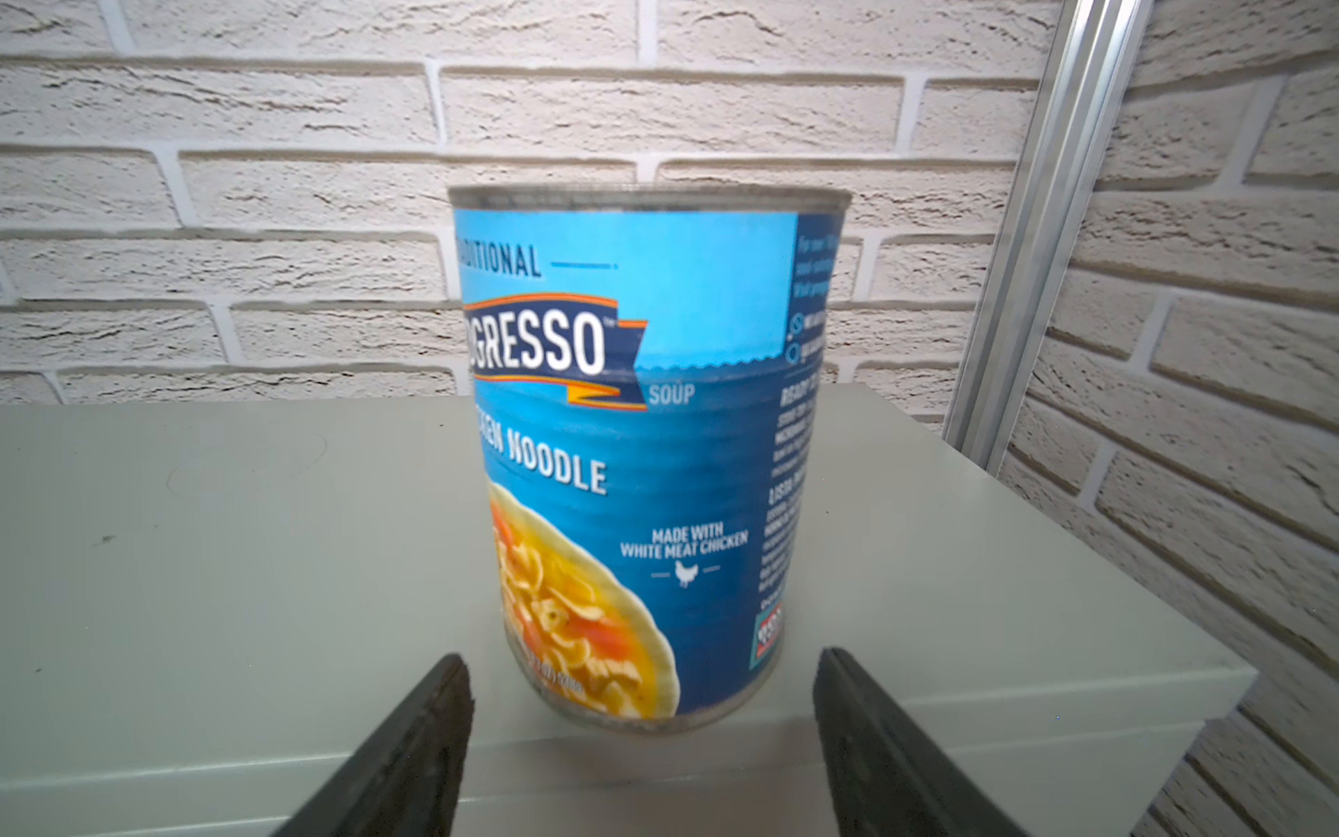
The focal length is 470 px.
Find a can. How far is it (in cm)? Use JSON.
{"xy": [644, 298], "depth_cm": 7.5}
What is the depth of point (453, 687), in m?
0.09
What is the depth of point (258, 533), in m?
0.18
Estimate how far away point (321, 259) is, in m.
0.34
